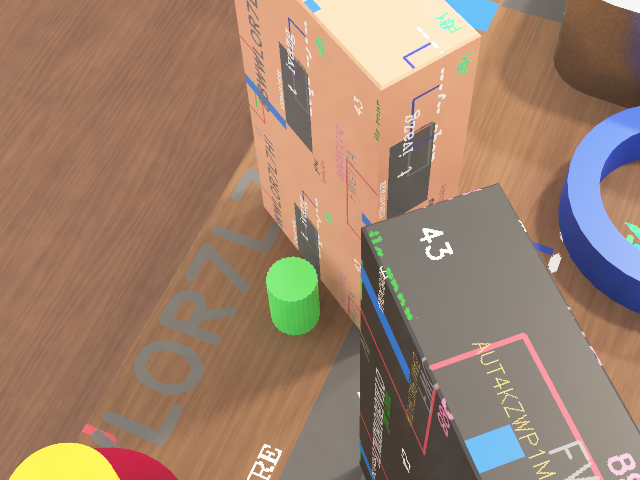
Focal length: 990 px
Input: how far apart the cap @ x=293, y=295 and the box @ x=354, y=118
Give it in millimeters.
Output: I get 115 millimeters.
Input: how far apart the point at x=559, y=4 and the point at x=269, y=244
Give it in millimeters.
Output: I get 214 millimeters.
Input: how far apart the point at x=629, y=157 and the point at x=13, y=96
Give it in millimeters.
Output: I get 1160 millimeters.
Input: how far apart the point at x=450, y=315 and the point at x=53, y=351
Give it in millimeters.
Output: I get 1066 millimeters.
